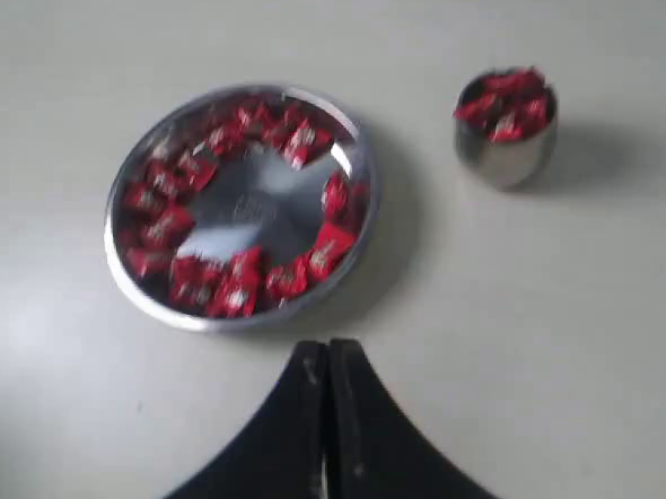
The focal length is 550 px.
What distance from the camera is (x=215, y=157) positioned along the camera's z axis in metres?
0.50

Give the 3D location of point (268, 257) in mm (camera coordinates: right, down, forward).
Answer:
(-54, 7, 461)

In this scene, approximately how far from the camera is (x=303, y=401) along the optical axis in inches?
3.53

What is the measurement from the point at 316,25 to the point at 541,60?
0.22 metres

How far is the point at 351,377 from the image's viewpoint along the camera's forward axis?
9.8 cm

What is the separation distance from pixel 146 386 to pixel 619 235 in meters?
0.38

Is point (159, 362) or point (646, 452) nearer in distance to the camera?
point (646, 452)

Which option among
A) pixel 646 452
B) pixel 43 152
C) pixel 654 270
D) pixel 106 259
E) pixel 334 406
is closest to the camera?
pixel 334 406

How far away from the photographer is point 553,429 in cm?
37.2

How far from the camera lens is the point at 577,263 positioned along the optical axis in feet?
1.34

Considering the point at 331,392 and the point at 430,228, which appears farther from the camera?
the point at 430,228

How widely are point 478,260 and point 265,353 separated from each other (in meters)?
0.18

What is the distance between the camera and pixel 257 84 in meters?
0.49

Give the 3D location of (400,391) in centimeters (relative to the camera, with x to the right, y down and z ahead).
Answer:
(4.8, 10.1, 40.3)

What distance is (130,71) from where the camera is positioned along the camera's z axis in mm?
587

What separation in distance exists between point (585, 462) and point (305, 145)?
1.038 feet

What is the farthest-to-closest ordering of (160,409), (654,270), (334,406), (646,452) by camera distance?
1. (160,409)
2. (654,270)
3. (646,452)
4. (334,406)

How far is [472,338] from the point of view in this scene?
1.329 ft

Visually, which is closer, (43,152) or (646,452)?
(646,452)

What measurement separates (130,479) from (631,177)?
44.0 centimetres

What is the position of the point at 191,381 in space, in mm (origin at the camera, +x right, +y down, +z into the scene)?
(-112, 104, 444)

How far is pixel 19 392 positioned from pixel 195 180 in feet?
0.76

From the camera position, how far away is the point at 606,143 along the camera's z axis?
43.7 cm
